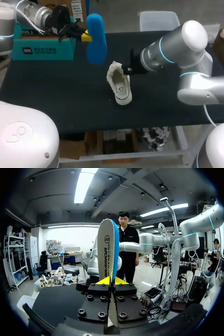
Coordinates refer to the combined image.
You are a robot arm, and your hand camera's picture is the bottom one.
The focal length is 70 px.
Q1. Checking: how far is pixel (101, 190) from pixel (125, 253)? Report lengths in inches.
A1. It's about 112.8 in.

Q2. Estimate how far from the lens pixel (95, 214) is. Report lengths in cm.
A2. Estimated at 402.0 cm.

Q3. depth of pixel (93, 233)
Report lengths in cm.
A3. Somewhere near 489.2 cm.

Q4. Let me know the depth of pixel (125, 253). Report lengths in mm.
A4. I'd say 1186 mm.

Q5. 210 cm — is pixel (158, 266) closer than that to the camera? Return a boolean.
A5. False

